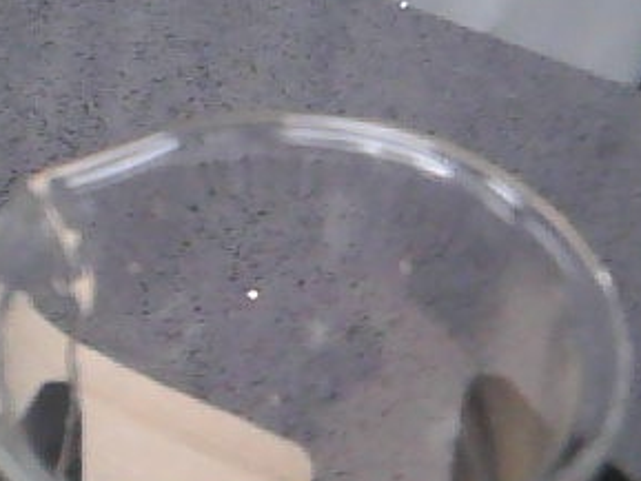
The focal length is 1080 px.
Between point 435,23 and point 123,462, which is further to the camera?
point 435,23

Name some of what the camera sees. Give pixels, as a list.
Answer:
- seemingly empty glass beaker (289, 389)

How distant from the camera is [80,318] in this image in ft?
0.330

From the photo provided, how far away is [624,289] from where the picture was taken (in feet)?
1.553

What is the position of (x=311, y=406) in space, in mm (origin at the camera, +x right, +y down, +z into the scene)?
(-1, 18, 117)

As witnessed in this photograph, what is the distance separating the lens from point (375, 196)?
0.100m

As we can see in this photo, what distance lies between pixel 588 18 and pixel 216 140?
52.5 centimetres

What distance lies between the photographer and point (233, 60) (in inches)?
20.49

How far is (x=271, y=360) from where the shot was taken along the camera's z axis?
0.115 metres

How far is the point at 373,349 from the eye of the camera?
109 mm

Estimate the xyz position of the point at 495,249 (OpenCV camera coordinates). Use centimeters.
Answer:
(1.5, 0.1, 9.7)

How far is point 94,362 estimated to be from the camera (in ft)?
0.346

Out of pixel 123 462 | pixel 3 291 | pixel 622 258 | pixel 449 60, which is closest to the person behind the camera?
pixel 3 291

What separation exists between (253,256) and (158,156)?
0.015 m

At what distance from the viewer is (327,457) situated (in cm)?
12.0

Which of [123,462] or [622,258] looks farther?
[622,258]
